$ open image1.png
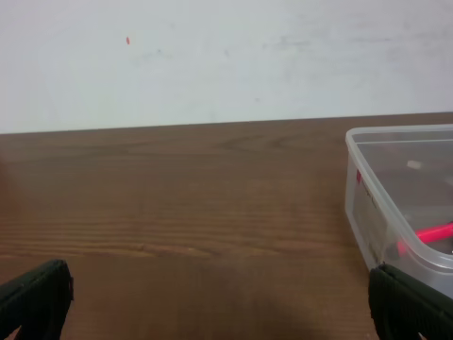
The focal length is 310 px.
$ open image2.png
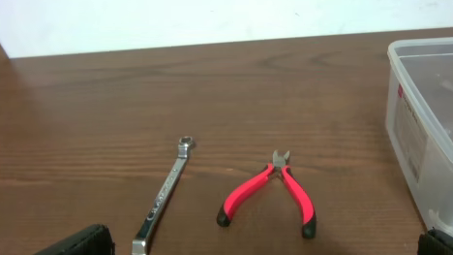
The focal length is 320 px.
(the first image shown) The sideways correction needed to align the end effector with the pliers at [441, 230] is 22 centimeters right.
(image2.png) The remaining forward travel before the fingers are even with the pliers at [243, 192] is 17 centimeters.
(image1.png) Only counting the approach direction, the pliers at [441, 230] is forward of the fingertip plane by 17 centimeters.
